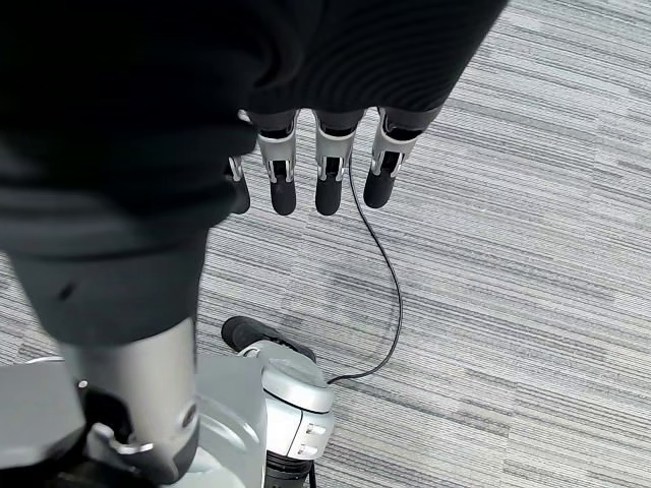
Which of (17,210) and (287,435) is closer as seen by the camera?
(17,210)

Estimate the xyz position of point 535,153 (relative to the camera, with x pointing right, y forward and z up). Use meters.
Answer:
(0.462, 0.661, 0.219)

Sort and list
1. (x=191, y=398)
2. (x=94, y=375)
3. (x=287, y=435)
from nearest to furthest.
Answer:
(x=94, y=375), (x=191, y=398), (x=287, y=435)

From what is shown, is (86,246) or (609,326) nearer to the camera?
(86,246)

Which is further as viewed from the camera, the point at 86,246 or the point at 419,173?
the point at 419,173

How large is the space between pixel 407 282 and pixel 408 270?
2.2cm

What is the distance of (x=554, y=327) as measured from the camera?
583 millimetres

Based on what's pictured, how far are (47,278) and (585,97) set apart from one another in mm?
977

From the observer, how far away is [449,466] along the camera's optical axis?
0.54 metres

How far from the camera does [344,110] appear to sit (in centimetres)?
8.9

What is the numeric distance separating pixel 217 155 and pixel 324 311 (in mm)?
540

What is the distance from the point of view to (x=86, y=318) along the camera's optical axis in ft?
0.22

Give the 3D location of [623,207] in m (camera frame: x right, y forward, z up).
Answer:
(0.622, 0.635, 0.103)

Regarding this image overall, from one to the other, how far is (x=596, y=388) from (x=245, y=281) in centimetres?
65.3

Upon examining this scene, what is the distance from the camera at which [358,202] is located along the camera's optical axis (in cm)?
63.4

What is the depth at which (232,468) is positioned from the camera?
0.613 feet

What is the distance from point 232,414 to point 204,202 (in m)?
0.19

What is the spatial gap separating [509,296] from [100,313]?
0.67m

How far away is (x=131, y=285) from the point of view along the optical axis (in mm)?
67

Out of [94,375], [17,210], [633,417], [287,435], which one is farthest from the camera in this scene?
[633,417]

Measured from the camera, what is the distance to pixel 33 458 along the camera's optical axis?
11.4 cm

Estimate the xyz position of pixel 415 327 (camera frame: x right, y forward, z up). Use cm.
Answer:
(19.1, 58.3, -12.4)

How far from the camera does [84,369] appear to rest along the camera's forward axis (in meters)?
0.08
